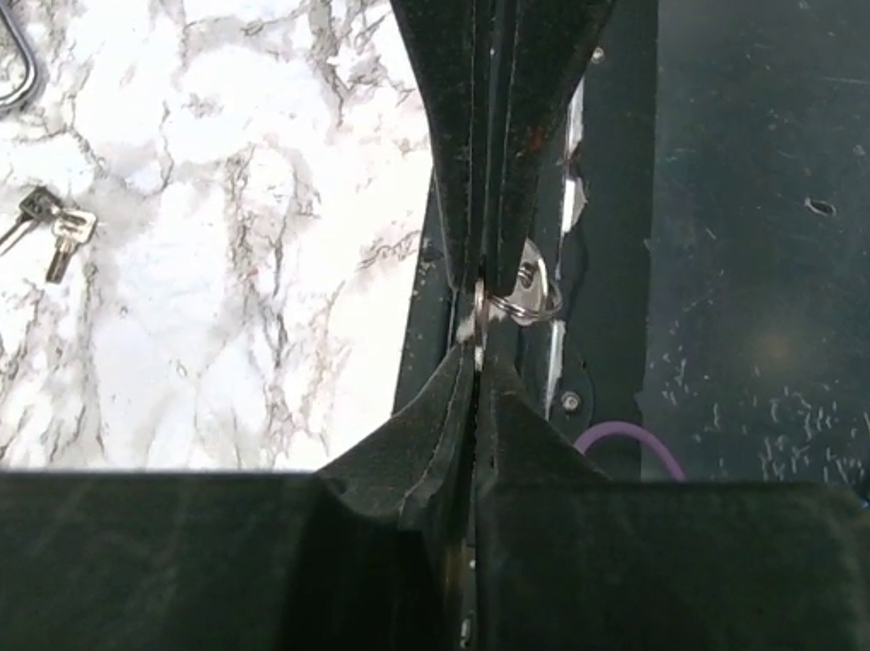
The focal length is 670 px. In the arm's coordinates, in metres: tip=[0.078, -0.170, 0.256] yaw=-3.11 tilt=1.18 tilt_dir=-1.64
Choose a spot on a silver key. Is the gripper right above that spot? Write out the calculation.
Silver key: at (72, 228)
Going straight down, the gripper lands at: (396, 436)
Gap right in the image ≈ -0.177 m
Gap up in the image ≈ 0.106 m
Image right, in the arm's axes = (cos(yaw), sin(yaw)) = (cos(-3.11), sin(-3.11)) = (-1.000, -0.032)
Image up, in the arm's axes = (-sin(yaw), cos(yaw)) = (0.032, -1.000)
Move = gap right × image right + gap up × image up = -0.177 × (-1.000, -0.032) + 0.106 × (0.032, -1.000) = (0.180, -0.100) m
Goal = tip + move = (0.078, -0.170) + (0.180, -0.100) = (0.258, -0.270) m
Length of the move = √(0.180² + (-0.100)²) = 0.206 m
Lined up (within 0.02 m)? 0.206 ≥ 0.02, so no
